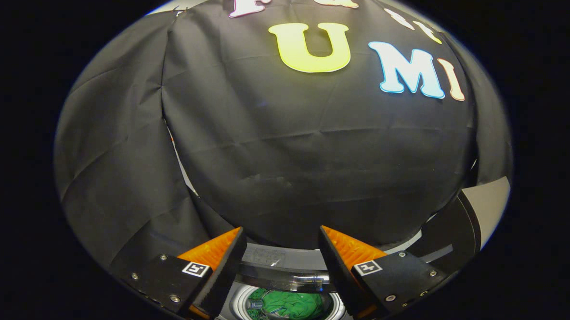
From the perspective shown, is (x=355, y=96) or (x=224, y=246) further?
(x=355, y=96)

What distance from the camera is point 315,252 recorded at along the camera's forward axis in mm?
289

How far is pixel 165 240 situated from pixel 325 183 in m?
0.772

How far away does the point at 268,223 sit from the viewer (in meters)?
0.759

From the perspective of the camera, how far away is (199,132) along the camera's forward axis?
0.546 metres

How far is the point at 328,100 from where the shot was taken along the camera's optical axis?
0.551 meters

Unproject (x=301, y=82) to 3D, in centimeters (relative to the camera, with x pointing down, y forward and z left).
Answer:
(-34.1, 53.2, -6.2)

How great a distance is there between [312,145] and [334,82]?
0.306 meters

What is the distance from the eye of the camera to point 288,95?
551mm

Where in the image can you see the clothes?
(291,306)

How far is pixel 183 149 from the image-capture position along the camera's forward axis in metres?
0.542

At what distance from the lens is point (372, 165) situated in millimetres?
624

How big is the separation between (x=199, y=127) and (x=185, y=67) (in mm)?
312

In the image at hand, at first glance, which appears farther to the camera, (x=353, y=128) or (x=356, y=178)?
(x=356, y=178)

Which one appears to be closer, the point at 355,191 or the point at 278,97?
the point at 278,97

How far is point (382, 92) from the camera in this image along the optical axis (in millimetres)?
497

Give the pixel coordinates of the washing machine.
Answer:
(281, 268)

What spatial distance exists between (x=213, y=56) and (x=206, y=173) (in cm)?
56.7

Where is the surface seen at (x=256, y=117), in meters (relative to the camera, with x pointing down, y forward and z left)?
(-0.185, 0.576, 0.107)

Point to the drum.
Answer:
[239, 308]
